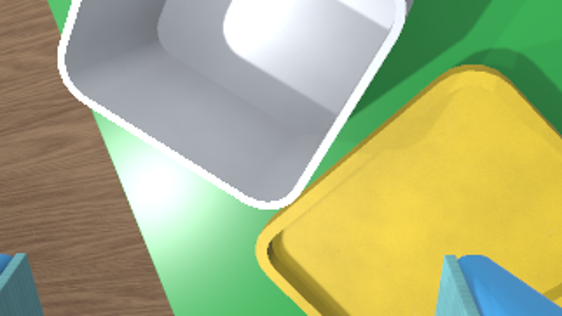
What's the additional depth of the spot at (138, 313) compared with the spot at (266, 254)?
55.1 in

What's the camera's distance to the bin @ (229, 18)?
9.2 in

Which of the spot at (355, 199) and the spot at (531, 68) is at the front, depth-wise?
the spot at (531, 68)

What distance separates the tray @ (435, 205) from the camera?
9.5 in

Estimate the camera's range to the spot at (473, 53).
8.5 in

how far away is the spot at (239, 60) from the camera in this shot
9.5 in

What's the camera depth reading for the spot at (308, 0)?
8.7 in

